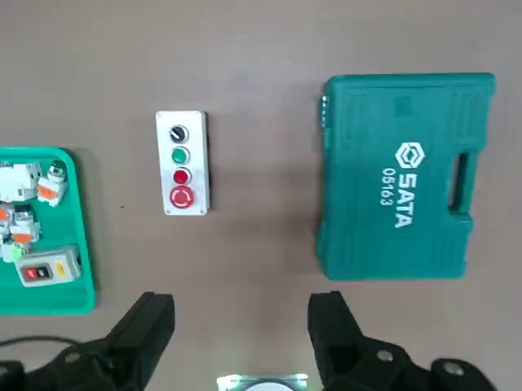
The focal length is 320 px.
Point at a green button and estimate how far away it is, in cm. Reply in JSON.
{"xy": [180, 154], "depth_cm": 49.5}
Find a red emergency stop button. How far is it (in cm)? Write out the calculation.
Location: (182, 195)
Edge pixels: (170, 197), (193, 197)
Size in the image = 193 - 170 = 23 px
Physical size ≈ 3.8 cm
Depth = focal length · physical size / size in the image = 320 · 3.8 / 23 = 52.9 cm
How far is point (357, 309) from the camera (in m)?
0.66
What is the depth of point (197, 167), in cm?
50.9
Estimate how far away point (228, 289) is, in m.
0.65
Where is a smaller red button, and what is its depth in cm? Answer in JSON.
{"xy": [182, 174], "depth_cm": 50.3}
